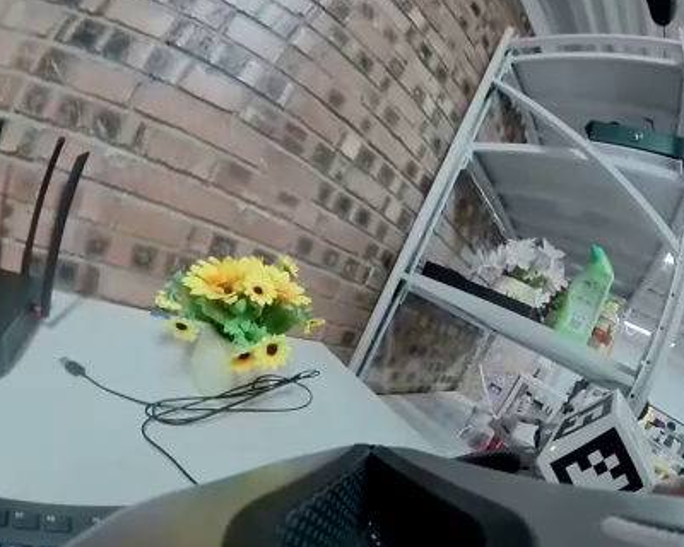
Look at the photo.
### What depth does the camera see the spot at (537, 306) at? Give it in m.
0.51 m.

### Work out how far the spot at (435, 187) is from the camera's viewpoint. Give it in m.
0.66 m.

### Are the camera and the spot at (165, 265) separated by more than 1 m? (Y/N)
N.

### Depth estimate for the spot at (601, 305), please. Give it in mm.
385 mm.

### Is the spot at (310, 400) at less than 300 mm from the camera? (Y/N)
N.

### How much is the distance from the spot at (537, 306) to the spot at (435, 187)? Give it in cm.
40 cm.

